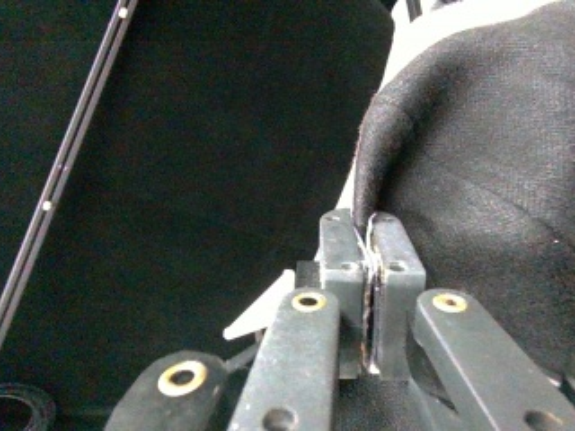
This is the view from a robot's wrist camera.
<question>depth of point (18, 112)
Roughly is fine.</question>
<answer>102 centimeters, roughly.</answer>
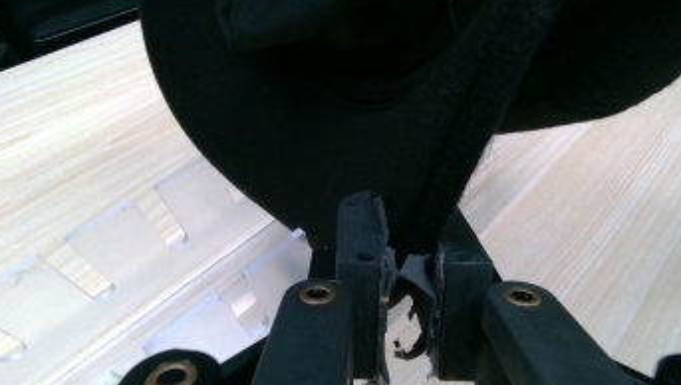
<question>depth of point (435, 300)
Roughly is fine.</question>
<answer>8 centimeters, roughly.</answer>
